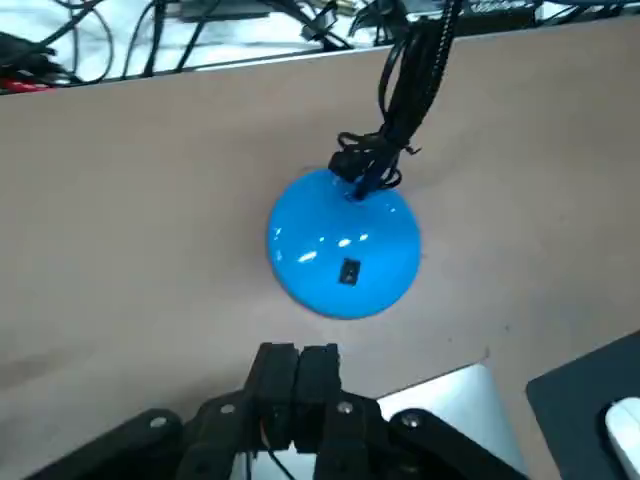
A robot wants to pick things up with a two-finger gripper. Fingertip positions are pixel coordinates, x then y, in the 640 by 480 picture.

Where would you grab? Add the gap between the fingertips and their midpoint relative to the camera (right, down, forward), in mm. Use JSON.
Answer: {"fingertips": [[323, 272], [364, 283]], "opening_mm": 36, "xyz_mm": [18, 28, 324]}

